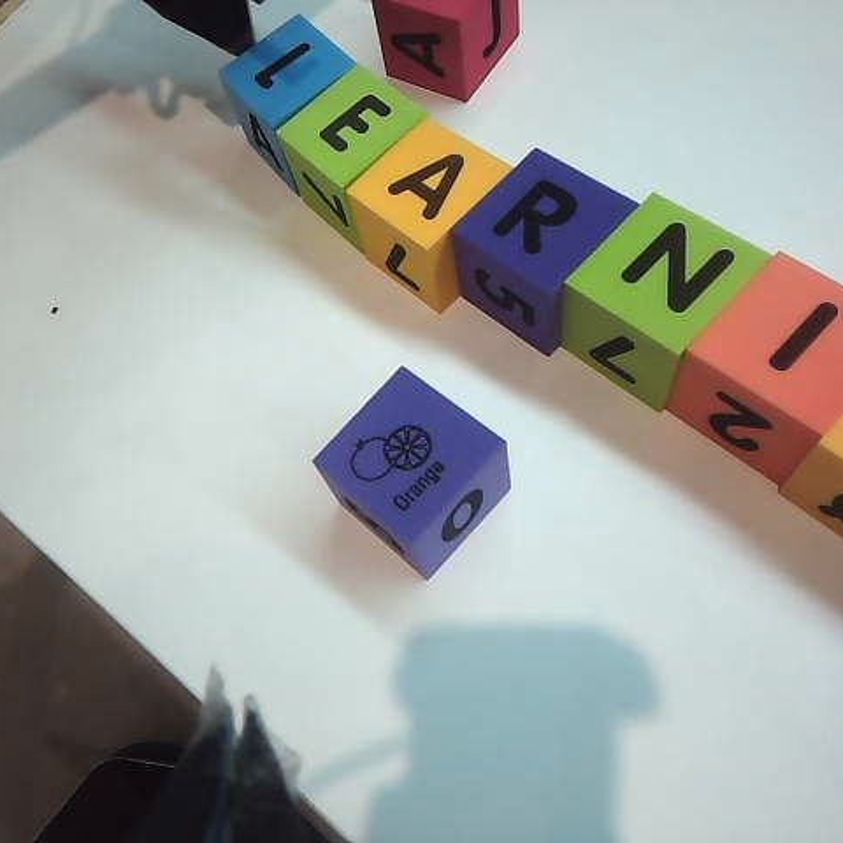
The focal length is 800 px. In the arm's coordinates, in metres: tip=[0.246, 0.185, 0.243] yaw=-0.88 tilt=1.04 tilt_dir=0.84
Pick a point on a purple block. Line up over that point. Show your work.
Purple block: at (411, 466)
Going straight down, the gripper lands at: (439, 799)
Offset right in the image ≈ 0.002 m
Offset up in the image ≈ 0.107 m
Image right, in the arm's axes = (cos(yaw), sin(yaw)) = (cos(-0.88), sin(-0.88)) = (0.637, -0.771)
Image up, in the arm's axes = (-sin(yaw), cos(yaw)) = (0.771, 0.637)
Move = offset right × image right + offset up × image up = 0.002 × (0.637, -0.771) + 0.107 × (0.771, 0.637) = (0.084, 0.067) m
Goal = tip + move = (0.246, 0.185) + (0.084, 0.067) = (0.330, 0.252) m
Distance to move = √(0.084² + 0.067²) = 0.107 m
Lined up to begin with (within 0.02 m)? 0.107 ≥ 0.02, so no
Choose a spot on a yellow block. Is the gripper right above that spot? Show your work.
Yellow block: at (431, 176)
Going straight down, the gripper lands at: (439, 799)
Offset right in the image ≈ 0.017 m
Offset up in the image ≈ 0.237 m
Image right, in the arm's axes = (cos(yaw), sin(yaw)) = (cos(-0.88), sin(-0.88)) = (0.637, -0.771)
Image up, in the arm's axes = (-sin(yaw), cos(yaw)) = (0.771, 0.637)
Move = offset right × image right + offset up × image up = 0.017 × (0.637, -0.771) + 0.237 × (0.771, 0.637) = (0.194, 0.138) m
Goal = tip + move = (0.246, 0.185) + (0.194, 0.138) = (0.440, 0.323) m
Distance to move = √(0.194² + 0.138²) = 0.238 m
Lined up (within 0.02 m)? 0.238 ≥ 0.02, so no
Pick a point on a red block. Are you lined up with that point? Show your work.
Red block: at (443, 44)
Going straight down, the gripper lands at: (439, 799)
Offset right in the image ≈ 0.026 m
Offset up in the image ≈ 0.329 m
Image right, in the arm's axes = (cos(yaw), sin(yaw)) = (cos(-0.88), sin(-0.88)) = (0.637, -0.771)
Image up, in the arm's axes = (-sin(yaw), cos(yaw)) = (0.771, 0.637)
Move = offset right × image right + offset up × image up = 0.026 × (0.637, -0.771) + 0.329 × (0.771, 0.637) = (0.270, 0.190) m
Goal = tip + move = (0.246, 0.185) + (0.270, 0.190) = (0.516, 0.375) m
Distance to move = √(0.270² + 0.190²) = 0.330 m
Lined up (within 0.02 m)? 0.330 ≥ 0.02, so no
